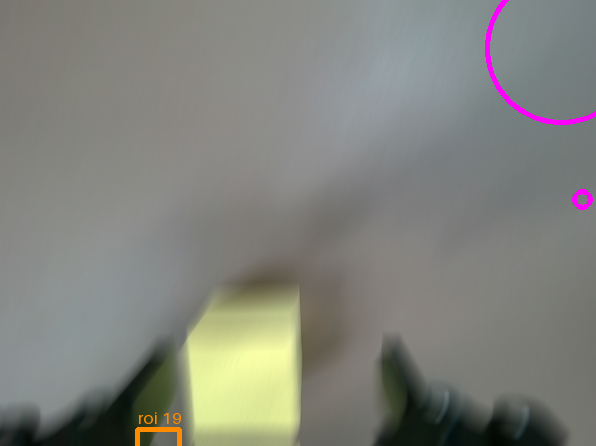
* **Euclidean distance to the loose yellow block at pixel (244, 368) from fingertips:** 44 mm
